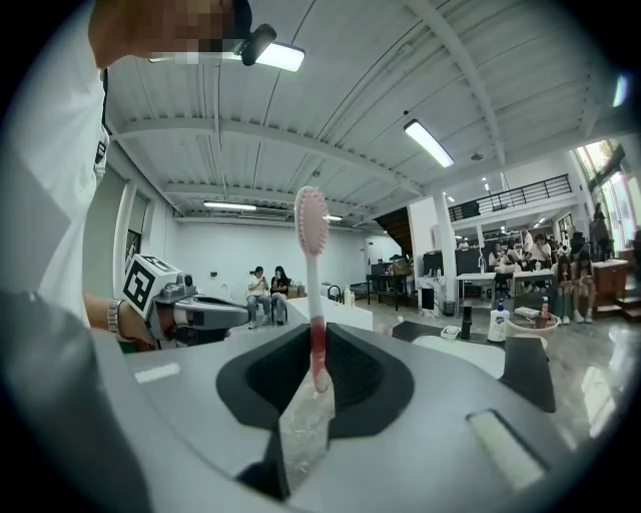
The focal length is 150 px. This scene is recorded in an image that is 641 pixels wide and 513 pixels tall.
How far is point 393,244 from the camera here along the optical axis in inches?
237.41

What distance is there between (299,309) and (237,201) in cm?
322.7

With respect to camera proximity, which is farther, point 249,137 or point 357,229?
point 357,229

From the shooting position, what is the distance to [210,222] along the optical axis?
156.75 inches

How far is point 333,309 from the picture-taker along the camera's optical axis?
2.080 meters

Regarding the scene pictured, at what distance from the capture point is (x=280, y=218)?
14.512 feet

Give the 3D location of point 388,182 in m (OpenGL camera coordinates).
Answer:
(1.507, 1.563, -3.068)

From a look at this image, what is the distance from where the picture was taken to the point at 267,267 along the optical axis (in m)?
4.547

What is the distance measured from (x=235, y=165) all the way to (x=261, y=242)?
266.8cm

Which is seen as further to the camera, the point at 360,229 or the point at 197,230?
the point at 360,229

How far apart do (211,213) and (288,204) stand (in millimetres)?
2347

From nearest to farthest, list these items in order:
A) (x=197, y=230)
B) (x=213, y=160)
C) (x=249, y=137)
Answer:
(x=249, y=137) → (x=213, y=160) → (x=197, y=230)

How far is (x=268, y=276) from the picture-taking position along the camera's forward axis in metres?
4.522

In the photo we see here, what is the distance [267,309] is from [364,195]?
3.572 meters

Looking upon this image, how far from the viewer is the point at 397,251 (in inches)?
239.16

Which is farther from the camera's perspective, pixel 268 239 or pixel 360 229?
pixel 360 229

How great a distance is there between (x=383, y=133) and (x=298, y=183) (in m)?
1.906

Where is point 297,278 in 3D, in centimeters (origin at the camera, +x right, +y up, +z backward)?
(-75.1, -83.7, -487.5)

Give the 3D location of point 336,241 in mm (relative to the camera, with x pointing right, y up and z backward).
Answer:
(541, 376, -5393)

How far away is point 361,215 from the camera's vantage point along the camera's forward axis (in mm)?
4884

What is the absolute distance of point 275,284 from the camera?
3386 mm

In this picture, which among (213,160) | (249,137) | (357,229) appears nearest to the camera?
(249,137)

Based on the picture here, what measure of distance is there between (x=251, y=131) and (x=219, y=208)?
3.150 metres
